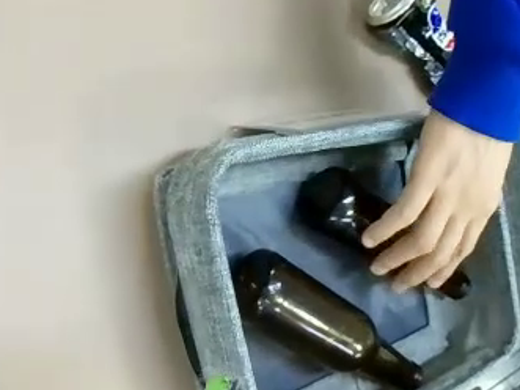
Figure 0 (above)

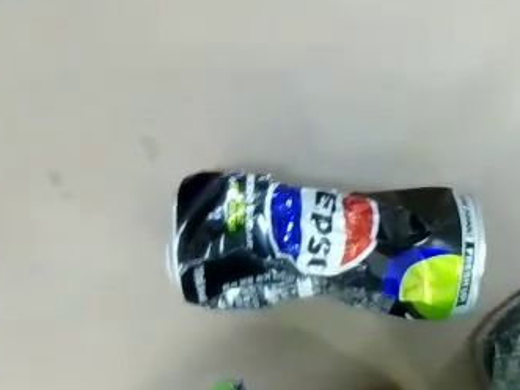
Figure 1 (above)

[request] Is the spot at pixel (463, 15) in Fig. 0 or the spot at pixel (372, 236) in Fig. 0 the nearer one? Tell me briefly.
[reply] Should be the spot at pixel (463, 15) in Fig. 0.
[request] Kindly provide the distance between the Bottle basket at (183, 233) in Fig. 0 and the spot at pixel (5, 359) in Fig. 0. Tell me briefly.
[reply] roughly 14.3 centimeters
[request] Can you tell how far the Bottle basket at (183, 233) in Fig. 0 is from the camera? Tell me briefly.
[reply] Roughly 34.7 centimeters from the viewpoint.
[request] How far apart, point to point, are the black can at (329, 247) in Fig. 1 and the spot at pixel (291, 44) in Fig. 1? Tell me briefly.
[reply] ~10.8 centimeters
